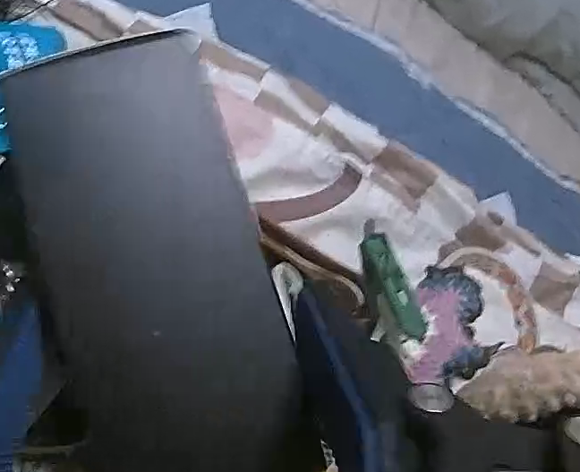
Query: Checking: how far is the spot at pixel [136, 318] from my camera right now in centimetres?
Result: 10.1 cm
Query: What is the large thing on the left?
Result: A dark, flat rectangular object
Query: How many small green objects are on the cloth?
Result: One
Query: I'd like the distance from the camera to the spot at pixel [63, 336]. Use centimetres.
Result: 9.7 cm
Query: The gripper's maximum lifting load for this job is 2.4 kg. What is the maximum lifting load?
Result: The maximum lifting load is 2.4 kg.
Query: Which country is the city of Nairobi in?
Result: Kenya
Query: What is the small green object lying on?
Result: A patterned cloth
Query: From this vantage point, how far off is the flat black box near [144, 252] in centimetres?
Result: 10.2 cm
